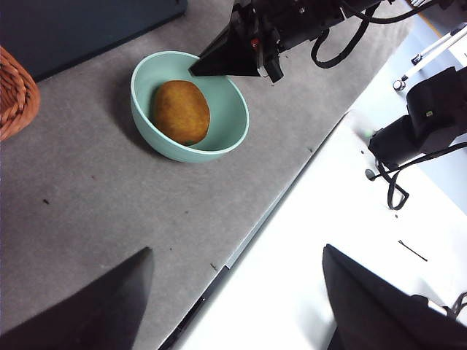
distance gripper fingertips→the brown kiwifruit seen at column 180, row 111, in millimetres?
Something like 223 millimeters.
